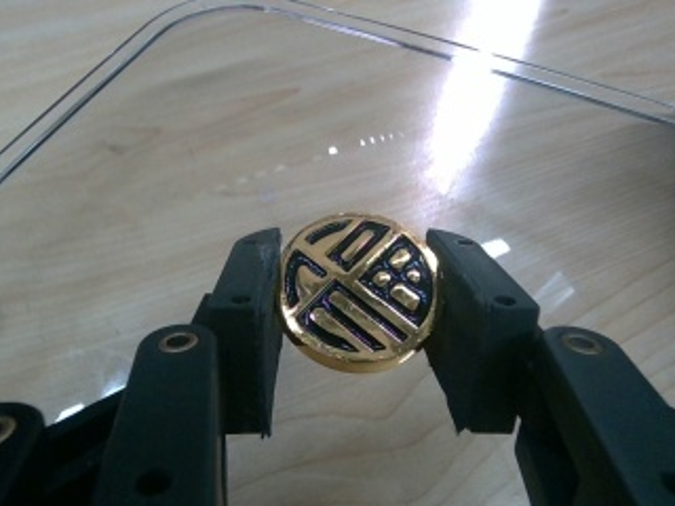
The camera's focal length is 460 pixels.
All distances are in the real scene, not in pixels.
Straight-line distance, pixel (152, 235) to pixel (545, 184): 169 mm.
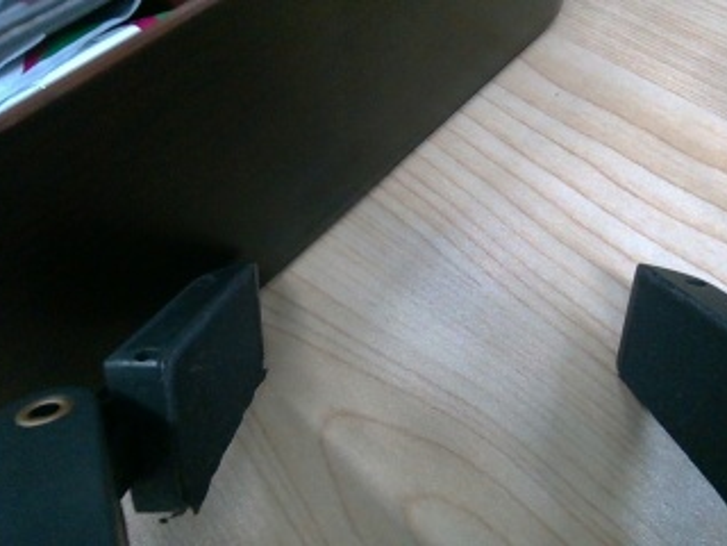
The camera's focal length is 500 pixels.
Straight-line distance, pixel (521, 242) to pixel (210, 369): 77 mm.
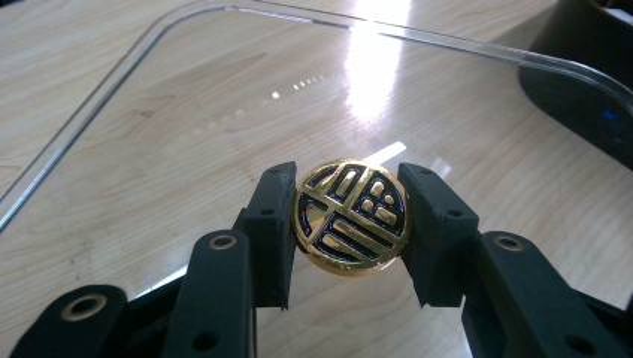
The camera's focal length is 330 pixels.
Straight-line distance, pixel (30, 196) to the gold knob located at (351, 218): 196 mm.
